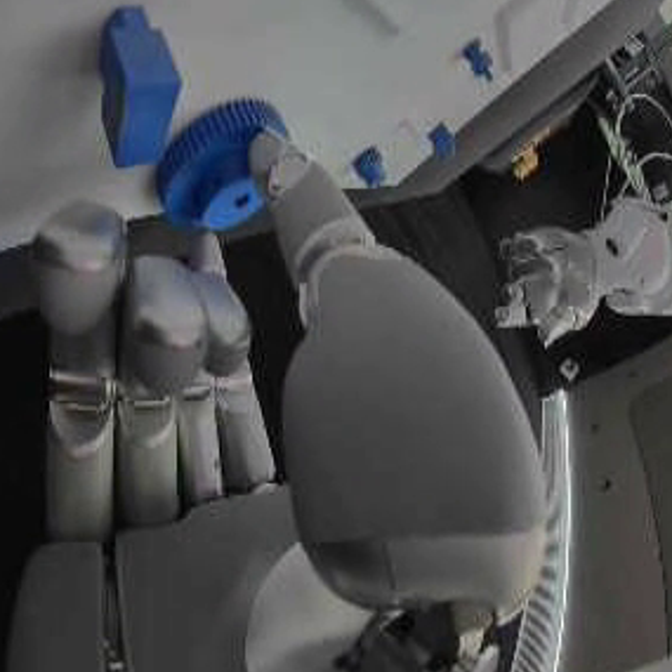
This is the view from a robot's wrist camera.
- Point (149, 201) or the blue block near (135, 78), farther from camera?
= point (149, 201)
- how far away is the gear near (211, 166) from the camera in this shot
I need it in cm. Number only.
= 10.5
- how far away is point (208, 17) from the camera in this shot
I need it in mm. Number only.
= 64
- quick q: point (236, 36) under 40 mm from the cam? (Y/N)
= N
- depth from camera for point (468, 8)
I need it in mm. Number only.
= 121
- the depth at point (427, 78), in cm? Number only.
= 17.1
